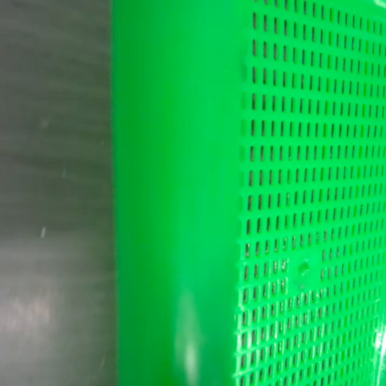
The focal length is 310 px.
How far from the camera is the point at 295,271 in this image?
0.185 meters

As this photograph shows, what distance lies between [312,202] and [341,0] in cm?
10.7

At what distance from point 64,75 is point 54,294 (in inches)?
3.85

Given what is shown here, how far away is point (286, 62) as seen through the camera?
6.30 inches

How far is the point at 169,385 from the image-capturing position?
0.051 m

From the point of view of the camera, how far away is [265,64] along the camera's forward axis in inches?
6.03

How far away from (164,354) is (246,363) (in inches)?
5.46

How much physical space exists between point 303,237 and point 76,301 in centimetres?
13.1

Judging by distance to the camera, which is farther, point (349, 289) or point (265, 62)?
point (349, 289)

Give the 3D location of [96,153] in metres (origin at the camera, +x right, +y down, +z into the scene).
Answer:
(-0.047, -0.018, 0.146)

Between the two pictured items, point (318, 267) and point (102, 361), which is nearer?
point (102, 361)

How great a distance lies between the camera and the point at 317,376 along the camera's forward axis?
206 millimetres

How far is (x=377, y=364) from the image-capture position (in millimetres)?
244

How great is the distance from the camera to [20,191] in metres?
0.132

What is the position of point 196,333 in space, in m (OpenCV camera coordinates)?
(0.000, 0.021, 0.051)

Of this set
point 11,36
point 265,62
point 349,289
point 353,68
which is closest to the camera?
point 11,36

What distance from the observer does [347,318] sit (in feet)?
0.708

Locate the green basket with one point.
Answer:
[173,161]
